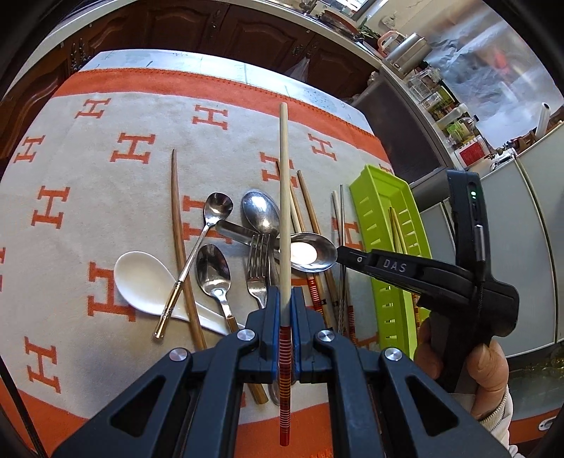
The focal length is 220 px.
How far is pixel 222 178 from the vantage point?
0.708ft

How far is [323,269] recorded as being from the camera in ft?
0.70

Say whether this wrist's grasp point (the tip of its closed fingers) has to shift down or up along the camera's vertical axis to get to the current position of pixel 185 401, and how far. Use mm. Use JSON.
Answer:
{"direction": "down", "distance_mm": 19}

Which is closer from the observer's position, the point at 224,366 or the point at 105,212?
the point at 224,366

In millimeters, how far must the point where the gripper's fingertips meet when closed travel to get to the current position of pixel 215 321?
70

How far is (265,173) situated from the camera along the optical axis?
0.24 metres

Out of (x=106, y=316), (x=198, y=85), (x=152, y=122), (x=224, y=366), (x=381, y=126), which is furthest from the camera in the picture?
(x=381, y=126)

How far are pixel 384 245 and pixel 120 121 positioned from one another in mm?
359

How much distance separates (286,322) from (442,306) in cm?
10.0

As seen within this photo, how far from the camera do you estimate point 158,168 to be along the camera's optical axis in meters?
0.19

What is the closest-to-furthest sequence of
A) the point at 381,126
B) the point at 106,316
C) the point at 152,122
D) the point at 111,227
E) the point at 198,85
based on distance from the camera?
the point at 106,316, the point at 111,227, the point at 152,122, the point at 198,85, the point at 381,126

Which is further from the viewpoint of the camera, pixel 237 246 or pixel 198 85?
pixel 198 85

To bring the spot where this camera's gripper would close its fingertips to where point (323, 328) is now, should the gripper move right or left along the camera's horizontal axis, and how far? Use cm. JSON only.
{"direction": "right", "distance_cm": 1.8}

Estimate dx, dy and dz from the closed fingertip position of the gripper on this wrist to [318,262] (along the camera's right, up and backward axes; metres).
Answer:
(0.039, 0.011, -0.086)

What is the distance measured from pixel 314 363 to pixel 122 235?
178 millimetres

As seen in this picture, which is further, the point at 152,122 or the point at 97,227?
the point at 152,122

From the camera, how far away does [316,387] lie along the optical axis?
180 millimetres

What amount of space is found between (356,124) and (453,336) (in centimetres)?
47.5

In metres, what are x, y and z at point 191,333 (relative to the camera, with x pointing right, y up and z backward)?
(-0.072, -0.076, -0.153)

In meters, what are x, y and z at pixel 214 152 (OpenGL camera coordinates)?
(-0.074, 0.098, -0.223)

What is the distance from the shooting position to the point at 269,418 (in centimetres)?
14.9

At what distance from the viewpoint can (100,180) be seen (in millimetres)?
153

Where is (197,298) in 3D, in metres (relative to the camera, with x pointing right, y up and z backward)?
(-0.069, -0.049, -0.167)

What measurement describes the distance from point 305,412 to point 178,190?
25.3 cm

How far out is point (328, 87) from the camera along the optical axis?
858 mm

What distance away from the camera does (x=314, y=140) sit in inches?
12.39

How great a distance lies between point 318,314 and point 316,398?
6.01 inches
